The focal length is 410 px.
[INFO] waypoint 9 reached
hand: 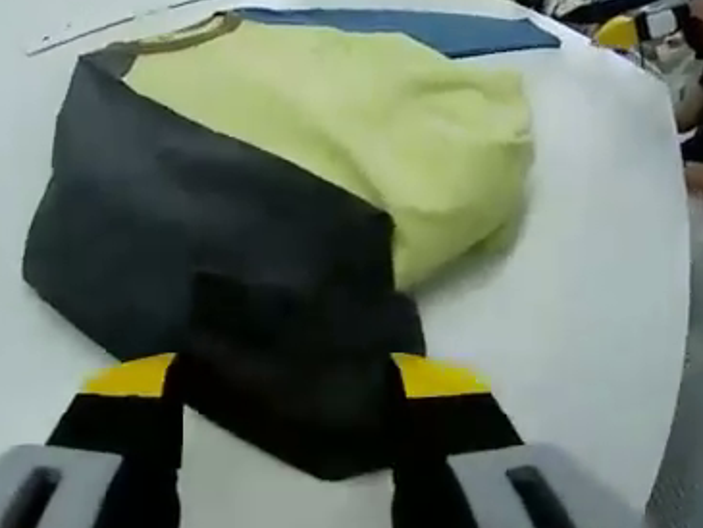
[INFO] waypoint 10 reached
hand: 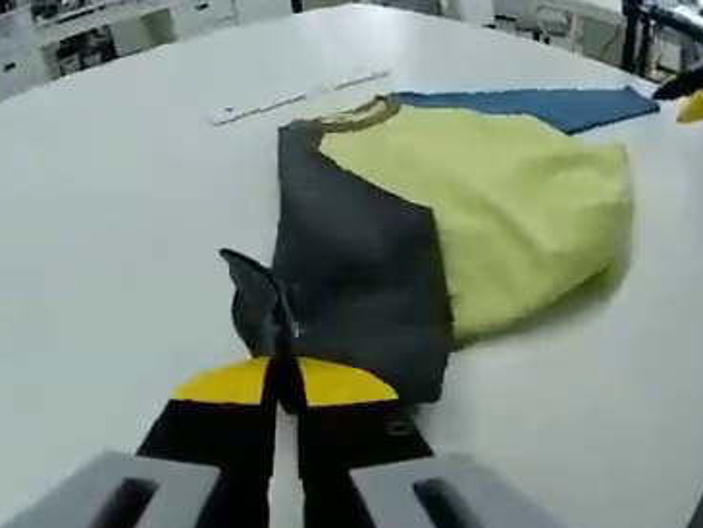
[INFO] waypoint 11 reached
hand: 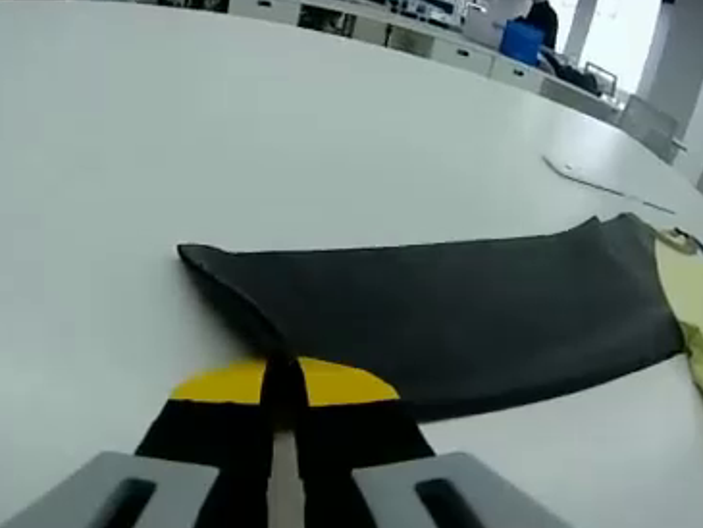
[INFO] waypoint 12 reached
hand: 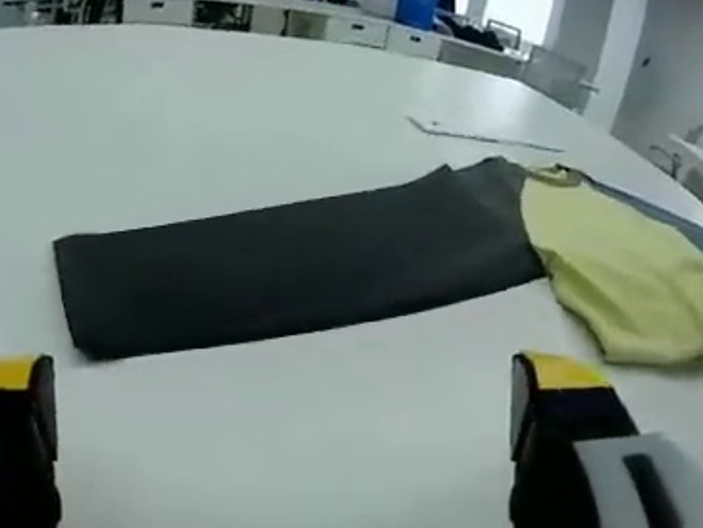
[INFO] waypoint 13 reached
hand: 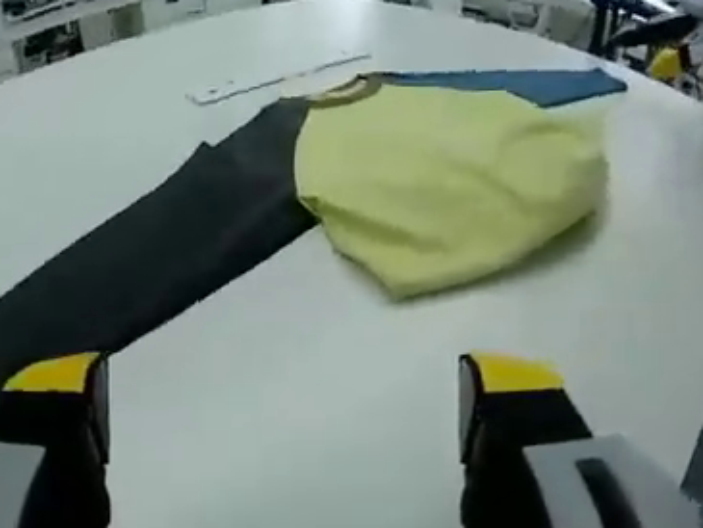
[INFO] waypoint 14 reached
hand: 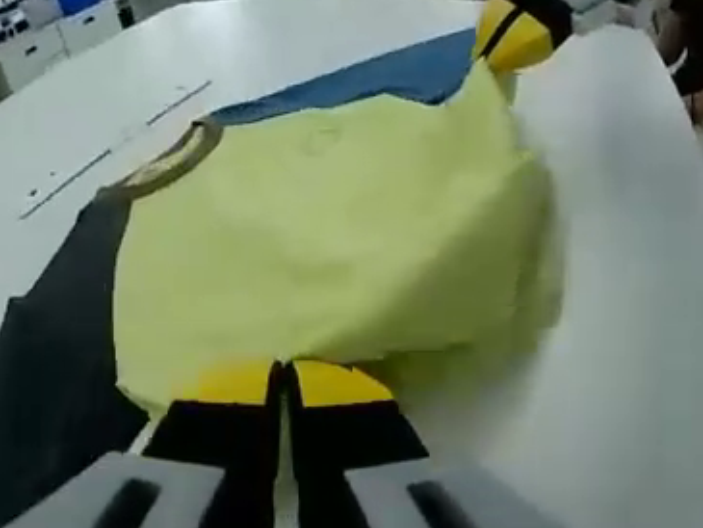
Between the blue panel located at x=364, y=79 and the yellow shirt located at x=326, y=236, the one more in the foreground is the yellow shirt.
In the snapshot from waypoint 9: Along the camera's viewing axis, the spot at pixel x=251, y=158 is 7 inches out.
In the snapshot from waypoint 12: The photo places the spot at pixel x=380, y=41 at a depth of 87 inches.
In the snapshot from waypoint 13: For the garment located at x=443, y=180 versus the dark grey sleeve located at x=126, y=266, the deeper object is the garment.
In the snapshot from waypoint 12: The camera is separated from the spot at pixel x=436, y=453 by 6 inches.
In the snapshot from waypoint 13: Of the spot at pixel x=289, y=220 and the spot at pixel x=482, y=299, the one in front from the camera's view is the spot at pixel x=482, y=299.
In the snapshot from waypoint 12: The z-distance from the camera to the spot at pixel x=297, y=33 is 100 inches.
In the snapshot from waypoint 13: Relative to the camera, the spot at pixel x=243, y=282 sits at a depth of 10 inches.
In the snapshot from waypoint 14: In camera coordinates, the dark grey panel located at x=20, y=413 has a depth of 7 inches.
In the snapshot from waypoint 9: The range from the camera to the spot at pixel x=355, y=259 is 6 inches.
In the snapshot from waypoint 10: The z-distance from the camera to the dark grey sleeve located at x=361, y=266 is 10 inches.
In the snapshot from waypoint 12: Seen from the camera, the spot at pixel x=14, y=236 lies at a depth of 7 inches.
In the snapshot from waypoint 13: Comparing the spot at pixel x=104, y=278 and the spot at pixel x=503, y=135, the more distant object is the spot at pixel x=503, y=135.
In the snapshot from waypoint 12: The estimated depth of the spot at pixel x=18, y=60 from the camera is 16 inches.
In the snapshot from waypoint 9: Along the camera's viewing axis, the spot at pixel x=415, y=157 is 8 inches out.
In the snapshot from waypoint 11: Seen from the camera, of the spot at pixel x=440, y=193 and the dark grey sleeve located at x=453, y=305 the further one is the spot at pixel x=440, y=193.
